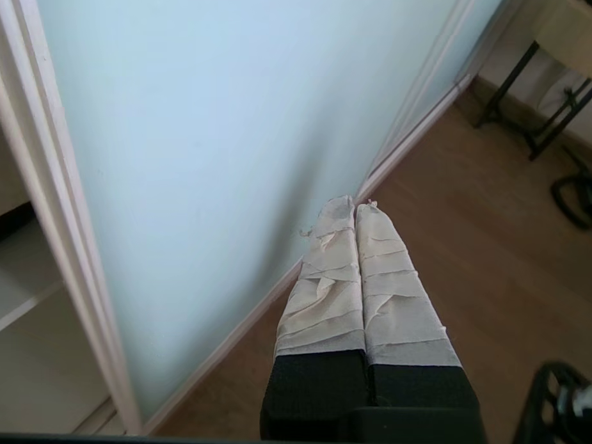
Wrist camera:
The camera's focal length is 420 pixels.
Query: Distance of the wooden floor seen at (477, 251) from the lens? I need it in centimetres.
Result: roughly 154.7 cm
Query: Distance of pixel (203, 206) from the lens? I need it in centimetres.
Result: roughly 46.7 cm
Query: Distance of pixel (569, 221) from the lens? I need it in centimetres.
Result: roughly 185.7 cm
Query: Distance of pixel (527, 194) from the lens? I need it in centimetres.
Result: roughly 185.7 cm
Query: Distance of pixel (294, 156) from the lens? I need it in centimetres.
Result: roughly 61.0 cm
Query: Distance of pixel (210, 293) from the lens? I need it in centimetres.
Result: roughly 67.9 cm
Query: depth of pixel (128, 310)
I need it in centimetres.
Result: roughly 47.0 cm
